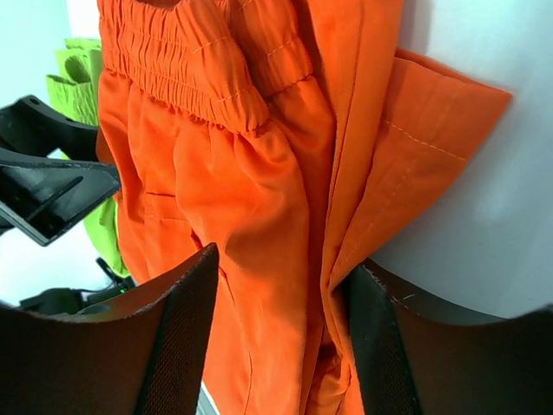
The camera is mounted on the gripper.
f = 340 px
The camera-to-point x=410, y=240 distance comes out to 136 millimeters.
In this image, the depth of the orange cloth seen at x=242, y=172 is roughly 164 millimeters.
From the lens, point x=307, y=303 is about 158 millimeters away.
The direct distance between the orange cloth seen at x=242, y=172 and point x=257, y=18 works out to 66 millimeters.
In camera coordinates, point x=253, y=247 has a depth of 152 millimeters.
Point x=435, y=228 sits 127 millimeters from the camera.
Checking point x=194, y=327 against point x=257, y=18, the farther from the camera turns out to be point x=257, y=18.
